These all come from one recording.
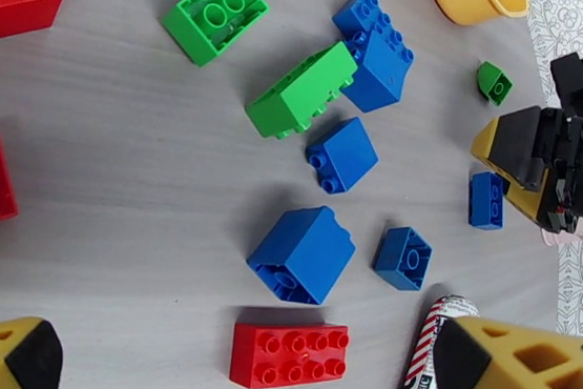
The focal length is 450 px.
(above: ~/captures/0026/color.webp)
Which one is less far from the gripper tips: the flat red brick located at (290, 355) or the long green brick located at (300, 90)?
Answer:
The flat red brick.
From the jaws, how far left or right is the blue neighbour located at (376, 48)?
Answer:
Right 90 mm.
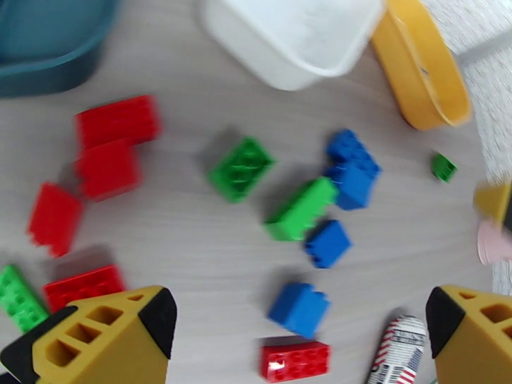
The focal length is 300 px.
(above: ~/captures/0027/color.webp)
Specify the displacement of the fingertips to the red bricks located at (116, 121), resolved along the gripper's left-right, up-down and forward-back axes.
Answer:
Left 127 mm, up 30 mm and forward 122 mm.
